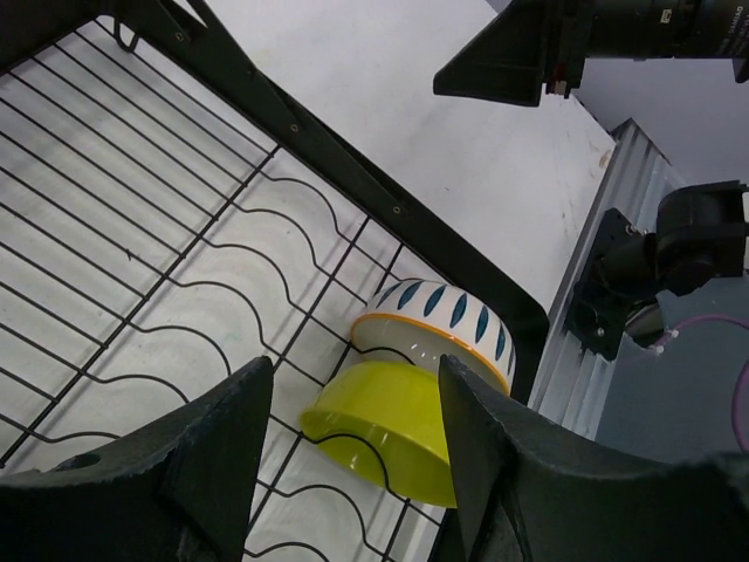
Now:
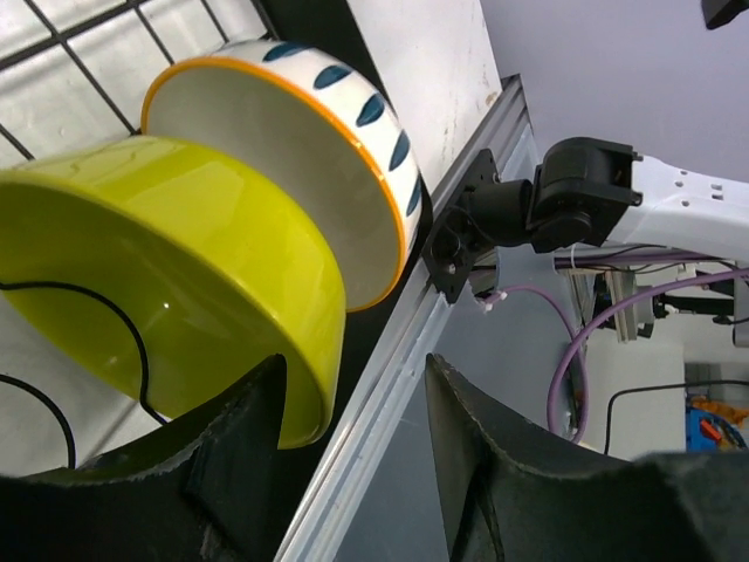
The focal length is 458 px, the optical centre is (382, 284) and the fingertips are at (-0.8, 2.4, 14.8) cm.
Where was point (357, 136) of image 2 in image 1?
[451, 333]
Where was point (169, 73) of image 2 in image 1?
[359, 324]
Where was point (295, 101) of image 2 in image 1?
[417, 327]
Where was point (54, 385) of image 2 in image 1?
[343, 484]
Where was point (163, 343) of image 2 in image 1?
[389, 455]
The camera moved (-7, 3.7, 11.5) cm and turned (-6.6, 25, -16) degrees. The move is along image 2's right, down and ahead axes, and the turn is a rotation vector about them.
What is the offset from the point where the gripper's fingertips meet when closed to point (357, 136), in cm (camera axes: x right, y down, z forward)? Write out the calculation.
Match in image 1: (451, 333)
Lens distortion: small
With the camera's turn undone = (451, 333) rotated by (6.6, -25, 16) degrees = (240, 270)
Shift in y = 270 - 136 = 134 px
Pixels from centre = 270 - 284 = -14 px
Depth = (focal length * move down - pixels from centre * move ahead) / shift = (458 * 3.7 - (-14) * 11.5) / 134 = (1694.6 - (-161)) / 134 = 1855.6 / 134 = 13.8 cm
Right of the camera = (x - centre x) * depth / focal length = (357 - 382) * 13.8 / 458 = -0.8 cm
Down from the camera = (y - centre y) * depth / focal length = (136 - 284) * 13.8 / 458 = -4.5 cm
From the fingertips = (right, down, depth) - fingertips = (-0.8, -4.5, 13.8) - (-0.8, 2.4, 14.8) = (0.0, -6.9, -1.0) cm
Between the fingers? no
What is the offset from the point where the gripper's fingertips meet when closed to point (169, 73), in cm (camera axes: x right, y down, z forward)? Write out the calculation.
Match in image 1: (359, 324)
Lens distortion: small
With the camera's turn undone = (359, 324) rotated by (6.6, -25, 16) degrees = (139, 233)
Shift in y = 233 - 73 = 160 px
Pixels from centre = 233 - 284 = -51 px
Depth = (focal length * move down - pixels from centre * move ahead) / shift = (458 * 3.7 - (-51) * 11.5) / 160 = (1694.6 - (-586.5)) / 160 = 2281.1 / 160 = 14.3 cm
Right of the camera = (x - centre x) * depth / focal length = (169 - 382) * 14.3 / 458 = -6.7 cm
Down from the camera = (y - centre y) * depth / focal length = (73 - 284) * 14.3 / 458 = -6.6 cm
From the fingertips = (right, down, depth) - fingertips = (-6.7, -6.6, 14.3) - (-0.8, 2.4, 14.8) = (-5.9, -9.0, -0.5) cm
Between the fingers? no
